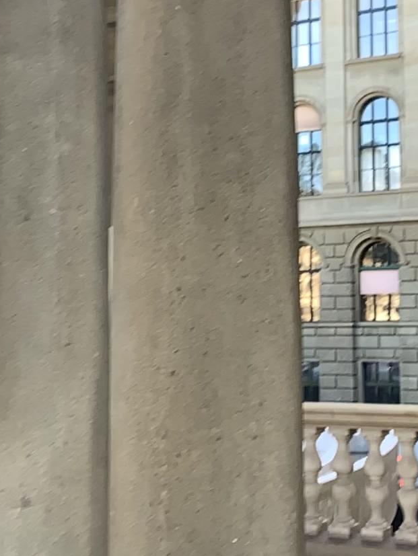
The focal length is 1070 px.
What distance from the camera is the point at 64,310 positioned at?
1729 mm

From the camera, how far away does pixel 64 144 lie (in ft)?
5.74

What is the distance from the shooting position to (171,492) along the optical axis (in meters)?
2.13

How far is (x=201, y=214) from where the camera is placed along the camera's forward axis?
2.17m

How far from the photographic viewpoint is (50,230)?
1687mm

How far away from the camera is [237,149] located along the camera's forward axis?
2.21 m

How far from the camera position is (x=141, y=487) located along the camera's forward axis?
83.3 inches

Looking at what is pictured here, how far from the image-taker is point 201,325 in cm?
217
